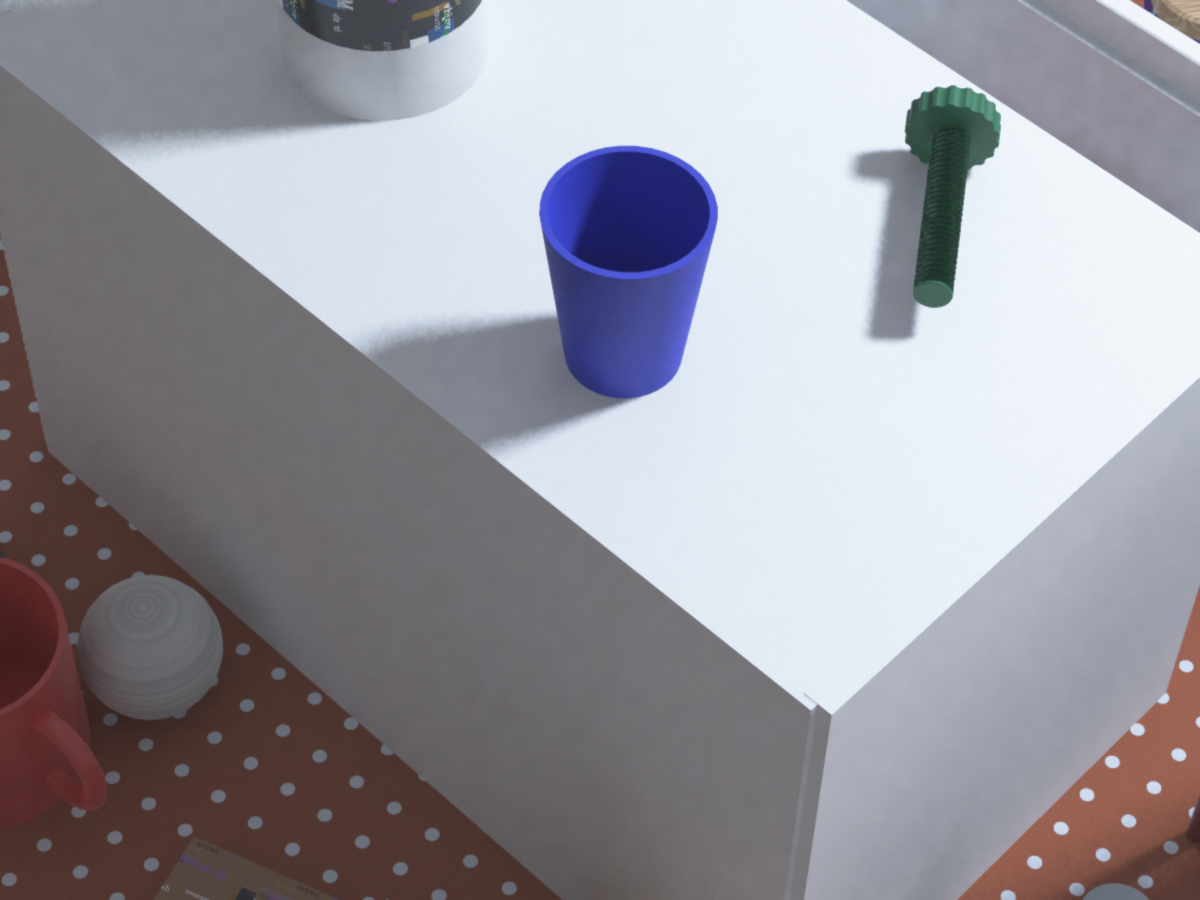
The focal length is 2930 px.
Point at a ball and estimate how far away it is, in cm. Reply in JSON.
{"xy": [149, 647], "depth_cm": 132.6}
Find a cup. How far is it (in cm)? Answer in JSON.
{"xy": [628, 234], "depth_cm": 111.8}
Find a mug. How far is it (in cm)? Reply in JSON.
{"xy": [43, 712], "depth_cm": 128.3}
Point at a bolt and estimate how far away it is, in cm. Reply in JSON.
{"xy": [950, 150], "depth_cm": 116.8}
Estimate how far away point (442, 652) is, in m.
1.25
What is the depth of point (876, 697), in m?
1.06
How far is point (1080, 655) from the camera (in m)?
1.24
